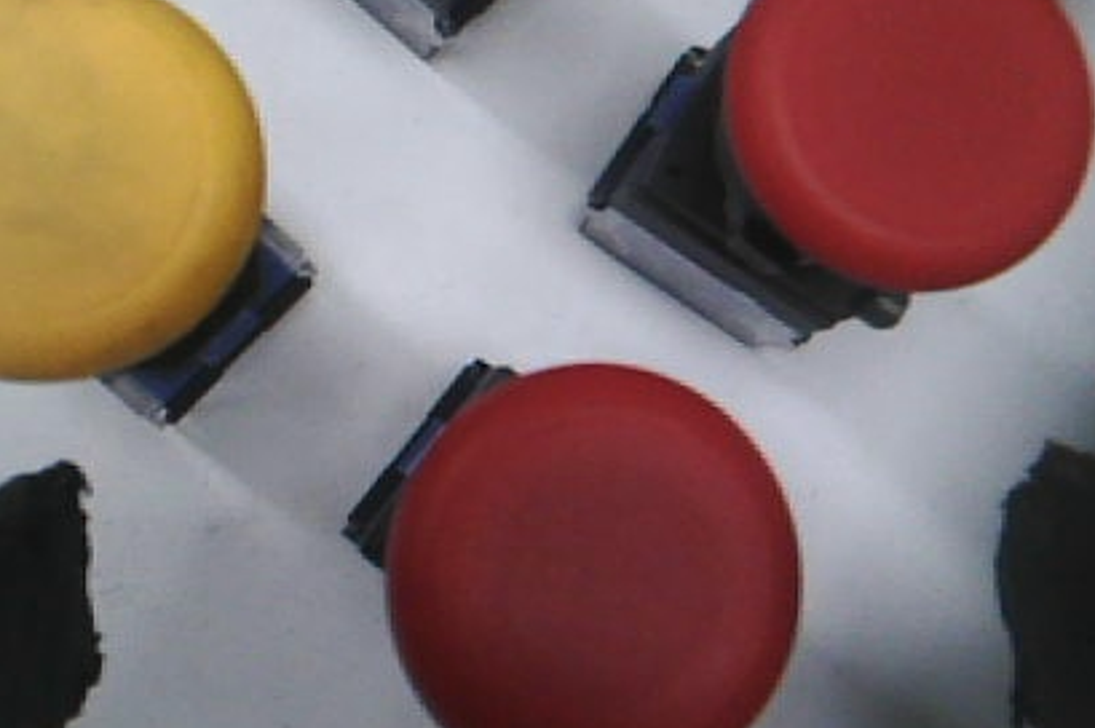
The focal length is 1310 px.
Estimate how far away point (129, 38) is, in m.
0.12
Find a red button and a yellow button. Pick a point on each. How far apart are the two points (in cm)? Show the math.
Red button: at (595, 563), depth ≈ 11.8 cm
Yellow button: at (44, 161), depth ≈ 11.6 cm
Gap across the image ≈ 6.0 cm
Depth gap = 11.8 - 11.6 = 0.2 cm
Total distance = sqrt(gap across the image^2 + depth gap^2) = sqrt(6.0^2 + 0.2^2) = 6.0 cm
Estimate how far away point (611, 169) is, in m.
0.18
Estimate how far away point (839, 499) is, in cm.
19.9
